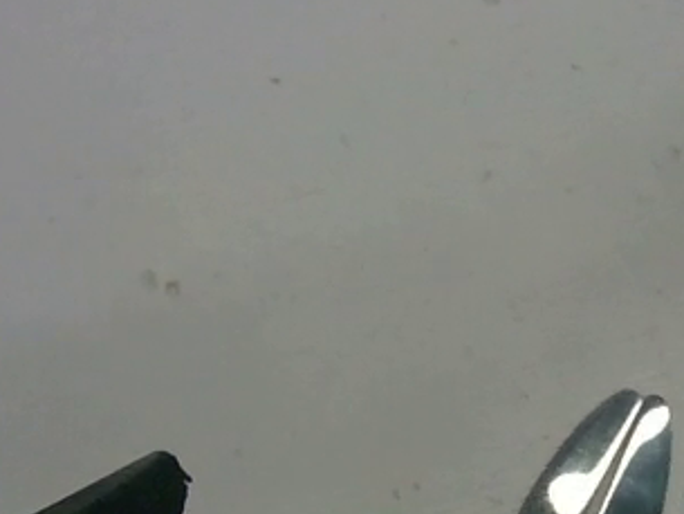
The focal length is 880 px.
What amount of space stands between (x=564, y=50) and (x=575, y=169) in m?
0.054

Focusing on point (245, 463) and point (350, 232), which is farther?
point (350, 232)

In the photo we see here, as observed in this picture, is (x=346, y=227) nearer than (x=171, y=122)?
Yes

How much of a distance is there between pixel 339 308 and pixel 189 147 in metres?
0.100

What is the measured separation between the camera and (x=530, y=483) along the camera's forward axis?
1.006 feet

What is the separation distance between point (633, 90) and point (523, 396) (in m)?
0.134

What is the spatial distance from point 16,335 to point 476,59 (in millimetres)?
221

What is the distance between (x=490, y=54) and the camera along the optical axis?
37.2cm

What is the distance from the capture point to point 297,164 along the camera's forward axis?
1.233 feet

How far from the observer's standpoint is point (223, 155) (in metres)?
0.386

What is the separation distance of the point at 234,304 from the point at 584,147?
153mm

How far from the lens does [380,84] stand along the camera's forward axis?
0.380 m

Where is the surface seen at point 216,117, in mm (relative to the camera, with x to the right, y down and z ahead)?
(-52, -58, 393)

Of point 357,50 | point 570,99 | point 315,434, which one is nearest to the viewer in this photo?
point 315,434

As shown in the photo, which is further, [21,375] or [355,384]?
[21,375]

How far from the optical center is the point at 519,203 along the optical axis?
1.136ft

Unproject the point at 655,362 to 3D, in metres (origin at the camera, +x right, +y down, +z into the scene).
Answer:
(0.116, 0.038, 0.311)

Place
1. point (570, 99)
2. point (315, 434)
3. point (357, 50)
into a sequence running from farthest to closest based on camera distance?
point (357, 50) > point (570, 99) > point (315, 434)

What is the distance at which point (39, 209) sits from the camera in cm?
39.8

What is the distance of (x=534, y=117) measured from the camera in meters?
0.357

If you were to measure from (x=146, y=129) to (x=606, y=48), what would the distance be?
19.7 centimetres

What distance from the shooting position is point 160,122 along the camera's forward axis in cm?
39.9

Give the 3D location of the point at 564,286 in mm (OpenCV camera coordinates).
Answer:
(85, 11, 330)
